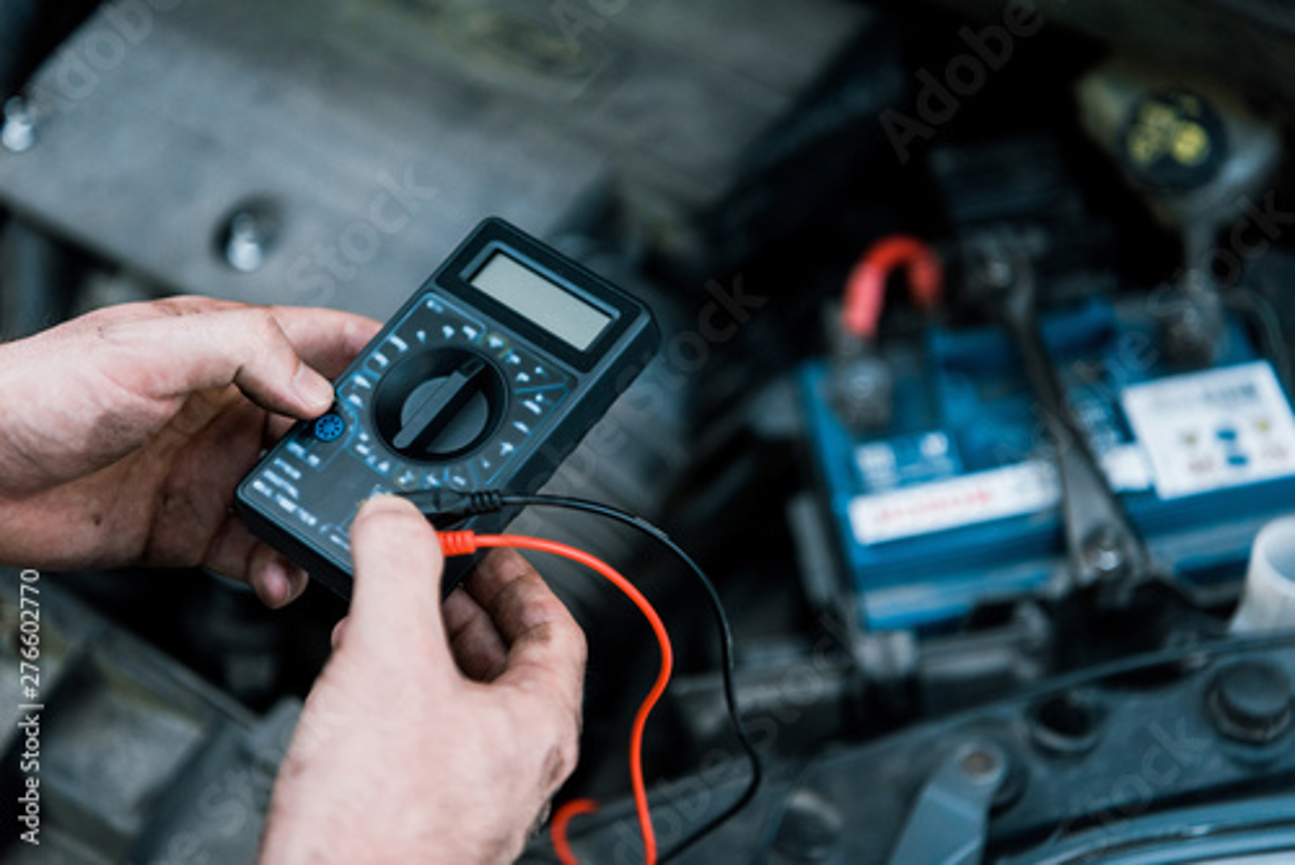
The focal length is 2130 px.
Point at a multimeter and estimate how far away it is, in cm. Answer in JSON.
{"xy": [454, 400], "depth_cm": 59.6}
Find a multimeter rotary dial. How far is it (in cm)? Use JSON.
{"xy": [439, 405], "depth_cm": 59.2}
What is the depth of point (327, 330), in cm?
63.2
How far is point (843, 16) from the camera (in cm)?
78.8
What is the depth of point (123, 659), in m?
0.685
